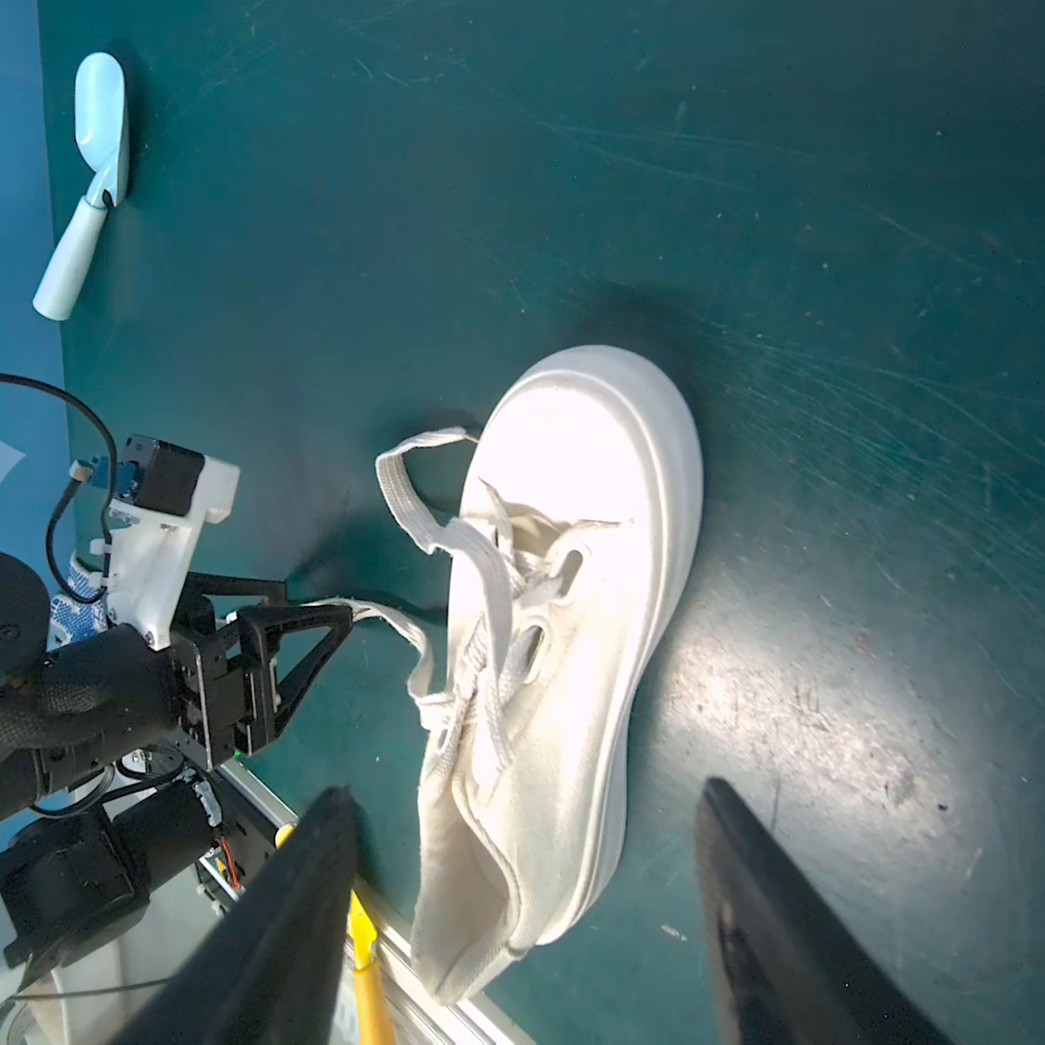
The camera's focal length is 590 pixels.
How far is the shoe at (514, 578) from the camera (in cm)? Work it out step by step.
True size ≈ 23.3 cm
Endpoints: (418, 975), (570, 349)
Size in pixels = √((570 - 418)² + (975 - 349)²) = 644 px
Distance = focal length × true size / size in pixels = 590 × 23.3 / 644 = 21.3 cm
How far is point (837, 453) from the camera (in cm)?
20.3
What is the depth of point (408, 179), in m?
0.287
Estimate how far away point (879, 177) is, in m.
0.185
